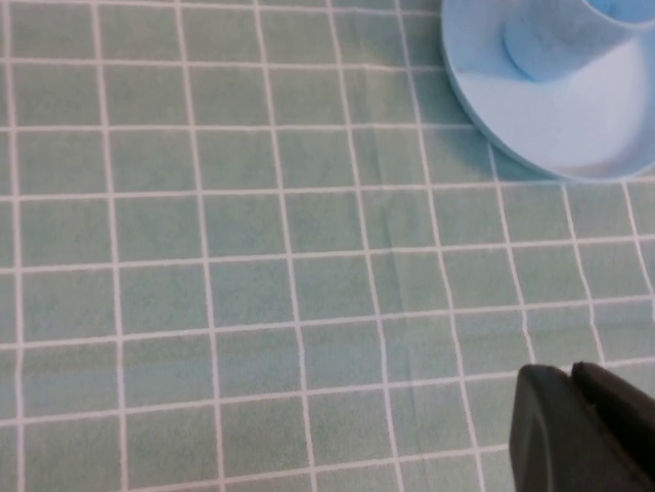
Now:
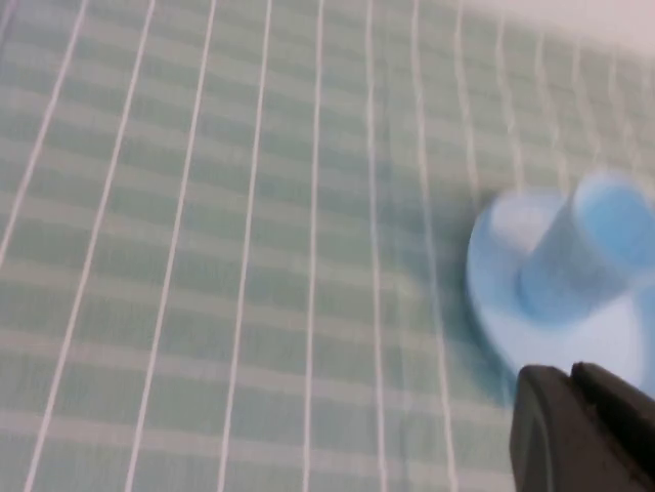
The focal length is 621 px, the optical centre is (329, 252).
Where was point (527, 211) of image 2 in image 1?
out of view
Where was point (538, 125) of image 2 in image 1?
out of view
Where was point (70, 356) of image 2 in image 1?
[23, 243]
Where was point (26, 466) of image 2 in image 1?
[10, 358]
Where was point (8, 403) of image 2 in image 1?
out of view
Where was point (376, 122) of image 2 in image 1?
out of view
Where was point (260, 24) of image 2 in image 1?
out of view
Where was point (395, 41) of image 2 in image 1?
out of view
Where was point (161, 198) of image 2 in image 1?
[74, 44]
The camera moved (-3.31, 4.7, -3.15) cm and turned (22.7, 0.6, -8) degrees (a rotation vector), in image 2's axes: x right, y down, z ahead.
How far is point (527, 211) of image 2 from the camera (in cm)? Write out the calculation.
Same point in image 1: out of view, so can't triangulate
Depth by eye ≈ 51.5 cm
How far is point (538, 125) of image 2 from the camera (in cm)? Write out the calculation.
Same point in image 1: out of view, so can't triangulate
Depth by eye ≈ 58.5 cm
